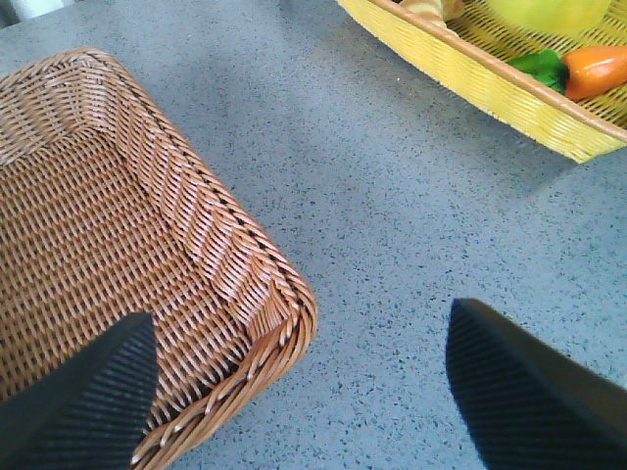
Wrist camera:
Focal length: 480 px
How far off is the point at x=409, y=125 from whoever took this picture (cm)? It's roughly 43.6 centimeters from the lens.
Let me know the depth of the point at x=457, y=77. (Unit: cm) About 41.4 centimeters from the camera.
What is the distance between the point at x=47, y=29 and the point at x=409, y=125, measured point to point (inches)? It comes to 16.8 inches.
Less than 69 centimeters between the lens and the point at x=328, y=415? yes
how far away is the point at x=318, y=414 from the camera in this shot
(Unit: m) The depth is 0.291 meters.
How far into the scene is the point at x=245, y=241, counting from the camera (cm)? Roughly 29.2 centimeters.
